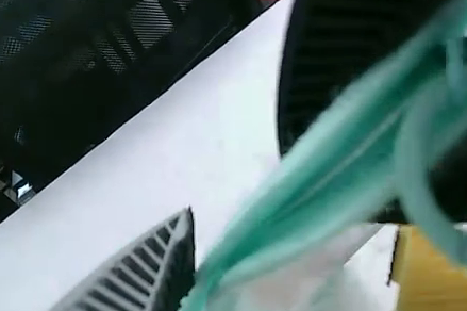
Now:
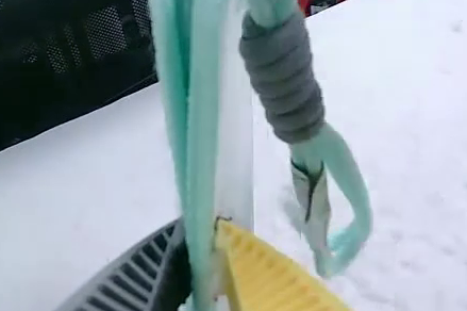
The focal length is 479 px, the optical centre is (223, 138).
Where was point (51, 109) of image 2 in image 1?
[120, 106]
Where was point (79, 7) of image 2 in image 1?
[120, 5]
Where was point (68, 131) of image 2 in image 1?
[140, 125]
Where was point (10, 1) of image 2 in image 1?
[58, 17]
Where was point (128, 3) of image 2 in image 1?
out of view
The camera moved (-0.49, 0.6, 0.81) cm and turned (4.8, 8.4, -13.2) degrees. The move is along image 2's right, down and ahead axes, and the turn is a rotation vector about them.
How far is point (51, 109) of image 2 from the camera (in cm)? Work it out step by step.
In image 1: (120, 106)
Lens distortion: small
With the camera's turn undone = (120, 106) rotated by (-4.8, -8.4, 13.2) degrees = (51, 114)
Shift in y = 114 − 109 = 5 px, too small to triangulate
Estimated depth ≈ 60.2 cm
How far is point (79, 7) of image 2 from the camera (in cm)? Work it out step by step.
In image 1: (120, 5)
Lens distortion: small
With the camera's turn undone = (120, 5) rotated by (-4.8, -8.4, 13.2) degrees = (77, 15)
Shift in y = 15 − 7 = 8 px, too small to triangulate
Estimated depth ≈ 54.7 cm
